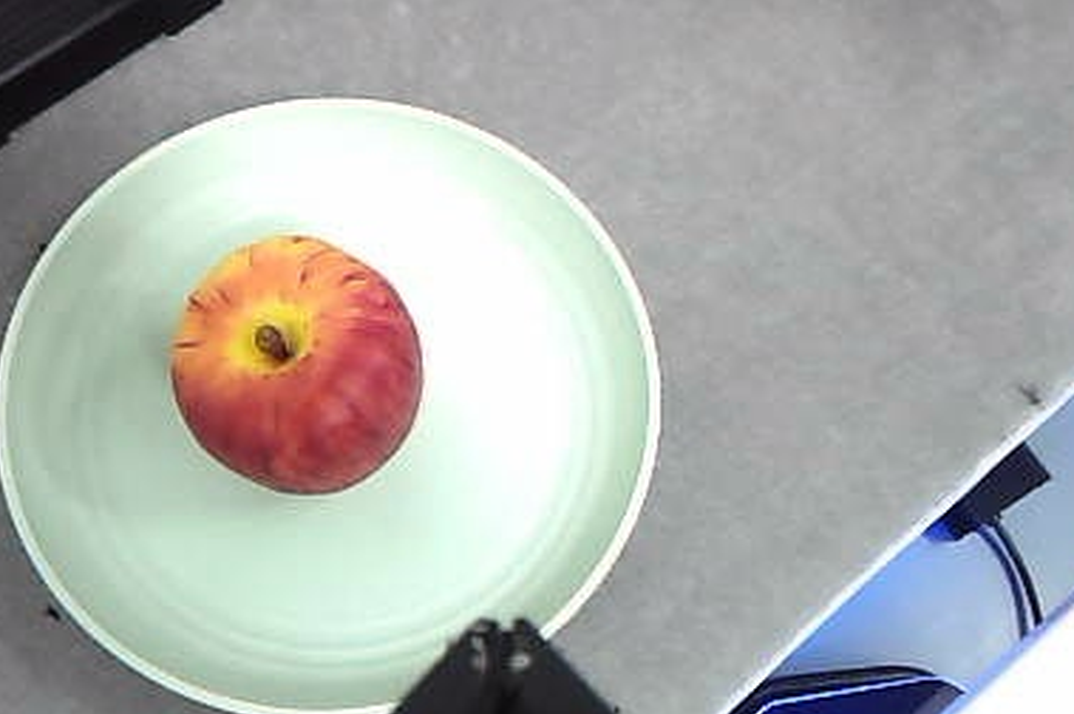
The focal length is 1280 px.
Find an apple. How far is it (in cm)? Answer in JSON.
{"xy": [293, 347], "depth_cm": 34.6}
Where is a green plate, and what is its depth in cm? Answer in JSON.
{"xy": [267, 602], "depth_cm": 38.5}
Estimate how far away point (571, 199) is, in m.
0.409
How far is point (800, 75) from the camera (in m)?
0.464
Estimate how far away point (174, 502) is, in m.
0.396
